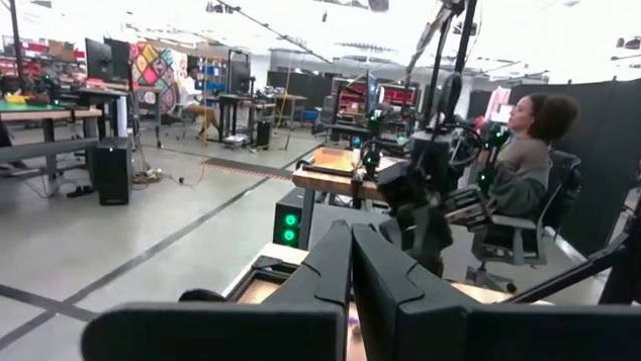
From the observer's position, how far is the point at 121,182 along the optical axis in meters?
3.161

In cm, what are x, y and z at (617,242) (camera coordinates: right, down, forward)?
(55.1, 11.5, 59.6)

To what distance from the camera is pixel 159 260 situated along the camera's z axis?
235.2 centimetres

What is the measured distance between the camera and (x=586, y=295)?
2425 millimetres

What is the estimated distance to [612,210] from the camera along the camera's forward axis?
2898mm

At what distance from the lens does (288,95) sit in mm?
5764

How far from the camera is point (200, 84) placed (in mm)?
5799

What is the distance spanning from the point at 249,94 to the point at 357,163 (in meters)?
4.169

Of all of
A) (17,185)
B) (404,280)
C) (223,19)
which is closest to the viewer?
(404,280)

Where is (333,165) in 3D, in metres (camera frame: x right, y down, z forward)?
(0.077, -0.092, 1.993)

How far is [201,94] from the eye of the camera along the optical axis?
18.968 feet

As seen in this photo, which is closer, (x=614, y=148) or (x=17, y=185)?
(x=614, y=148)

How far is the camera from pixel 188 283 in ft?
6.973

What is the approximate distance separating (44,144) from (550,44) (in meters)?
6.160

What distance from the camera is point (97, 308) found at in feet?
5.933

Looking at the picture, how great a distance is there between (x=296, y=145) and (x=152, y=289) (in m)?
4.533

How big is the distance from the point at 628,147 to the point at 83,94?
5430 mm

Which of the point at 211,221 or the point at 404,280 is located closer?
the point at 404,280

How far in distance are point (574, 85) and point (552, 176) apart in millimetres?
2359

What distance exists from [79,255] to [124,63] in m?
2.685

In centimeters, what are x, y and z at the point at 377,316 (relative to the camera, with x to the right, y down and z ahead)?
(1.3, 3.0, 7.2)

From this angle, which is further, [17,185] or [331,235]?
[17,185]

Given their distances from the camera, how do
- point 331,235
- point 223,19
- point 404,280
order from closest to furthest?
point 404,280 → point 331,235 → point 223,19
